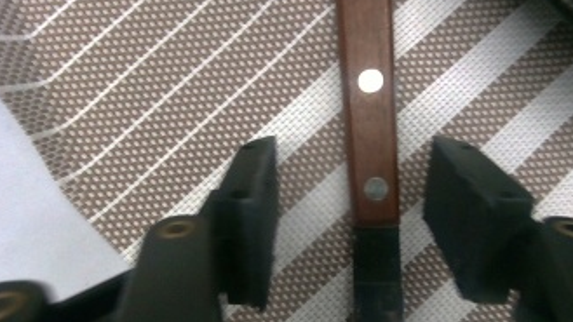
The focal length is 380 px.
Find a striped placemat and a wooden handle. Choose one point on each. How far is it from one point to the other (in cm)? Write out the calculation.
Striped placemat: at (140, 79), depth ≈ 10.6 cm
Wooden handle: at (377, 204), depth ≈ 9.9 cm
Gap in the image plane ≈ 7.4 cm
Depth gap = 10.6 - 9.9 = 0.7 cm
Distance = √(gap in the image plane² + depth gap²) = √(7.4² + 0.7²) = 7.4 cm
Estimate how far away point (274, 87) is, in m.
0.11
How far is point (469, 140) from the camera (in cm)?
10.6
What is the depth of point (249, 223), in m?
0.07
